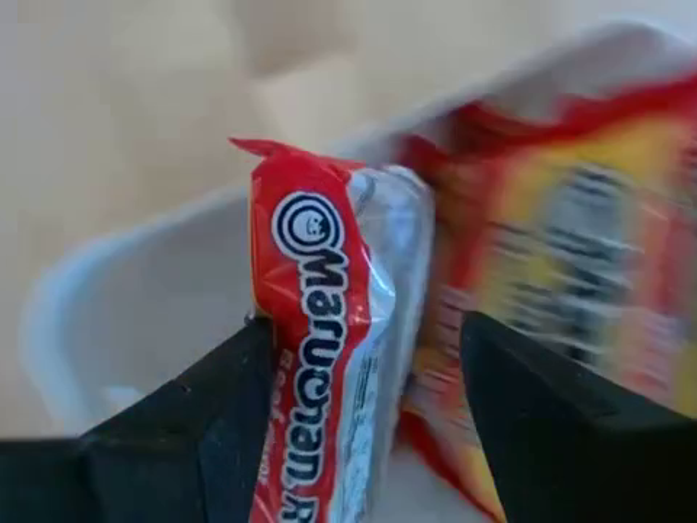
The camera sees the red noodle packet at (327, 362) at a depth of 0.102 meters.
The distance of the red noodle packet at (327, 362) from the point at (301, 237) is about 0.027 meters.
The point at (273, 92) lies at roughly 0.181 meters from the camera.
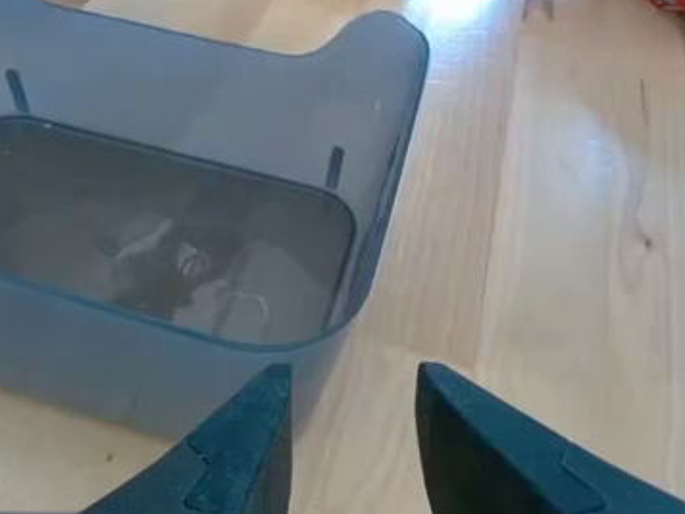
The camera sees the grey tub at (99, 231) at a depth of 0.239 meters.
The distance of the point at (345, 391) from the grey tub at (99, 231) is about 0.115 meters.
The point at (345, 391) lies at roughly 0.211 meters from the camera.
